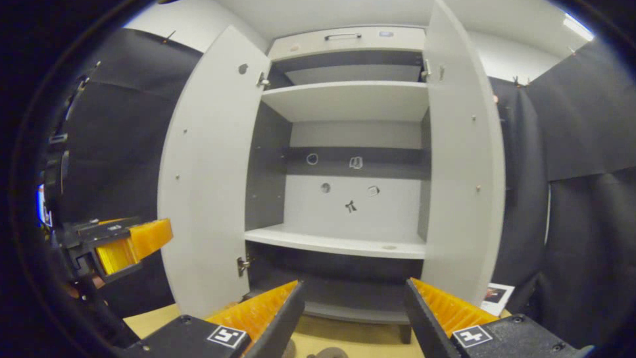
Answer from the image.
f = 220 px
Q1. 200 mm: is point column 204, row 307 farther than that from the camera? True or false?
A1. true

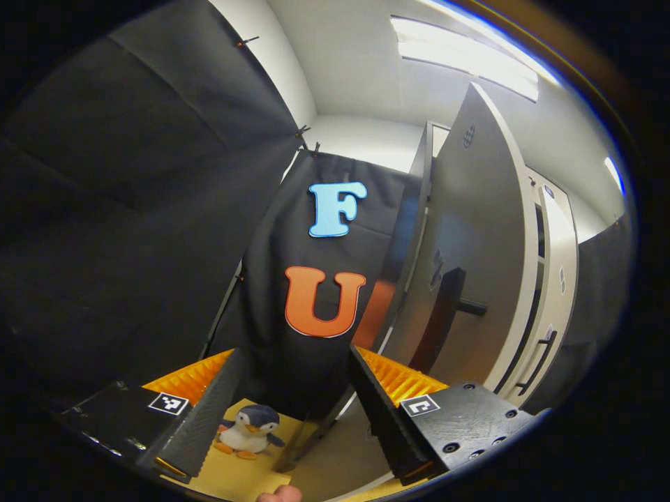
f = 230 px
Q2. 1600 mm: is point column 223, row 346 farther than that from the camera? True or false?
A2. false

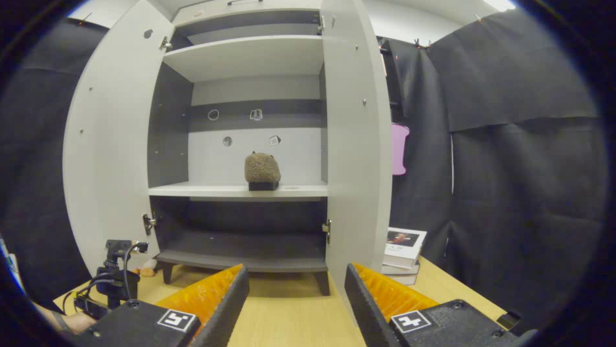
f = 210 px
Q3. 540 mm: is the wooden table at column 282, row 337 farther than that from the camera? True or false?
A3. false

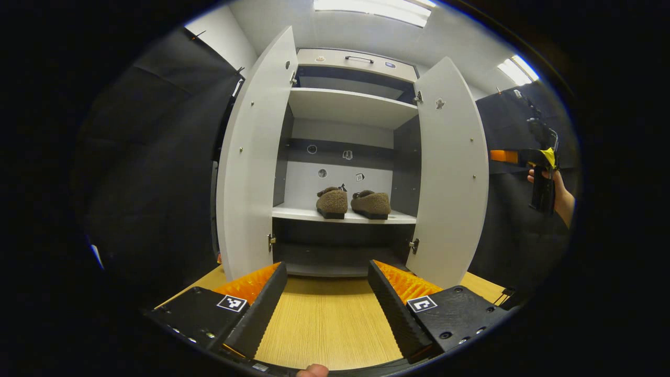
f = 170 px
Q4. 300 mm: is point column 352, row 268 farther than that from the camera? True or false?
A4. true

